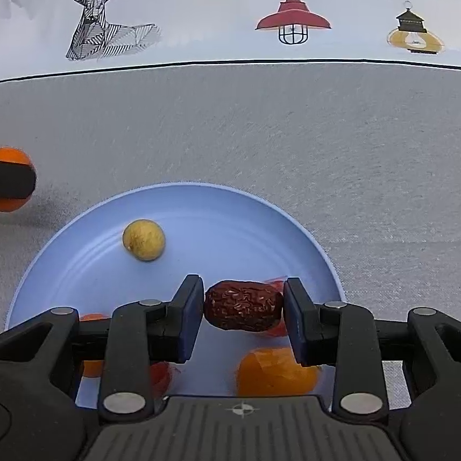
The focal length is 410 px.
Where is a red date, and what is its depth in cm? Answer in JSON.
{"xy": [243, 306], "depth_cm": 13.8}
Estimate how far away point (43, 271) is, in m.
0.237
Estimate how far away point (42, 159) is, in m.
0.336
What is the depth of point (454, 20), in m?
0.402
